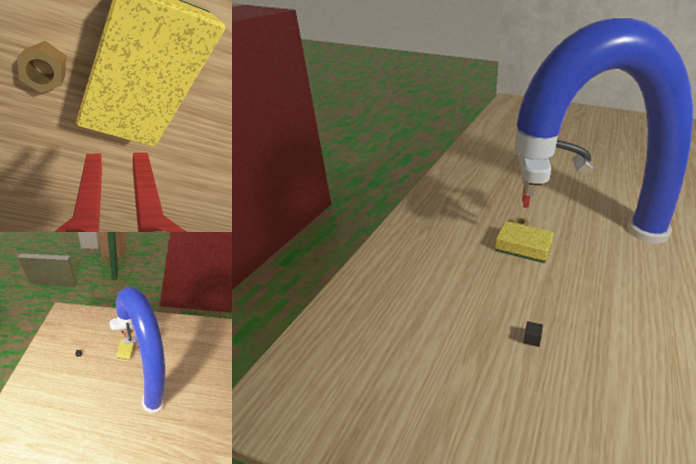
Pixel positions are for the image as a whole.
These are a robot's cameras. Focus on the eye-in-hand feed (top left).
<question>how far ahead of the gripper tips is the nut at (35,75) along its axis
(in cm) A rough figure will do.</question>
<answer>9 centimetres</answer>
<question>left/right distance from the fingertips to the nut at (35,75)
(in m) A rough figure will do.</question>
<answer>left by 0.06 metres</answer>
